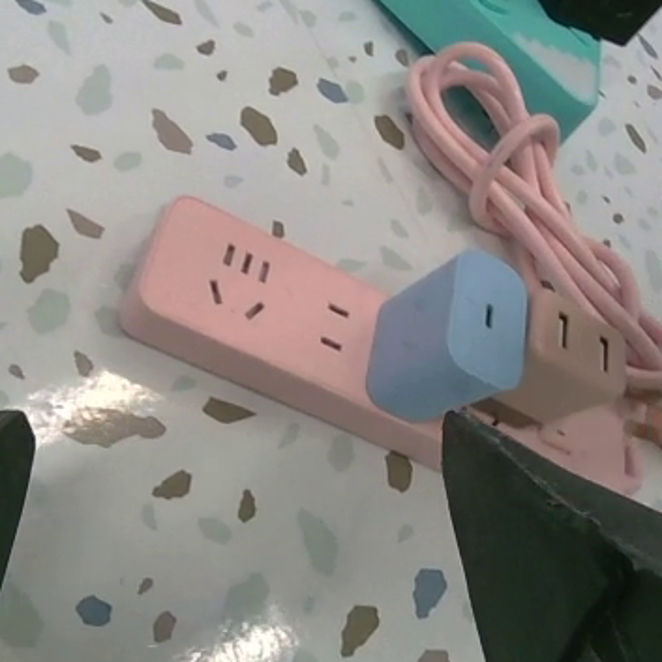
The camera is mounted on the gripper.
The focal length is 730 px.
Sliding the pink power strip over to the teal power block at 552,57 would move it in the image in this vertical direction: up.
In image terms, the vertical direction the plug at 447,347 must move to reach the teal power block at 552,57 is up.
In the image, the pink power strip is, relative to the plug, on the left.
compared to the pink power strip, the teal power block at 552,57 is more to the right in this shot.
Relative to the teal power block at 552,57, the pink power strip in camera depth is closer.
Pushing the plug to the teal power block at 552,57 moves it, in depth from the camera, farther
